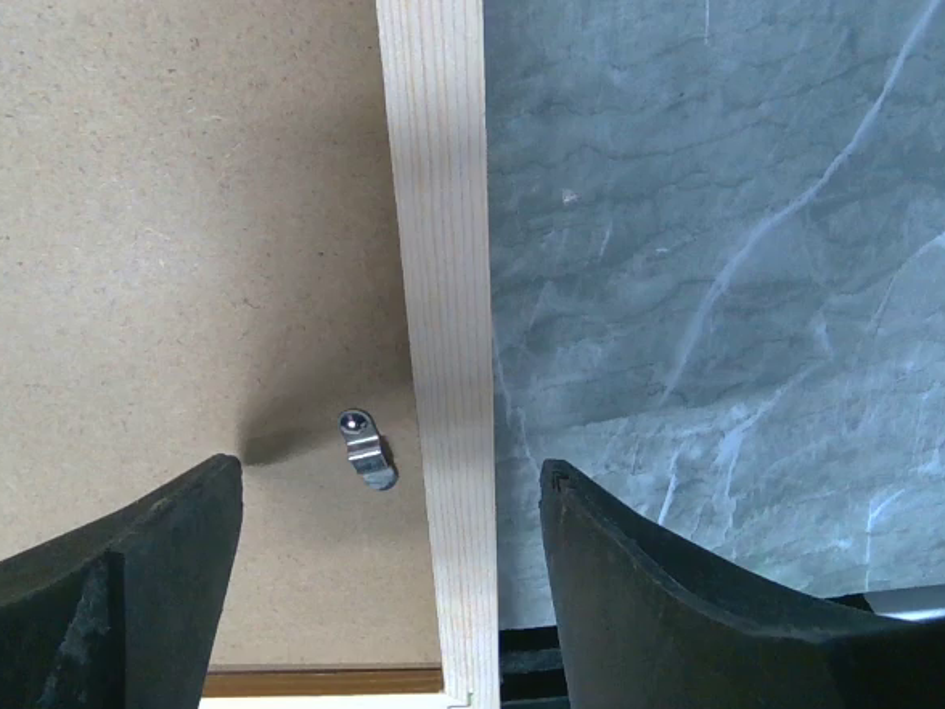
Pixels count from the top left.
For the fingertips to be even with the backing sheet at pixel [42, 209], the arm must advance 2.2 cm.
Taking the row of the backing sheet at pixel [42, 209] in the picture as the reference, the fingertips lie below it.
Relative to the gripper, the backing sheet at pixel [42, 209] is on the left.
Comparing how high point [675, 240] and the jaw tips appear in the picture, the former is higher.
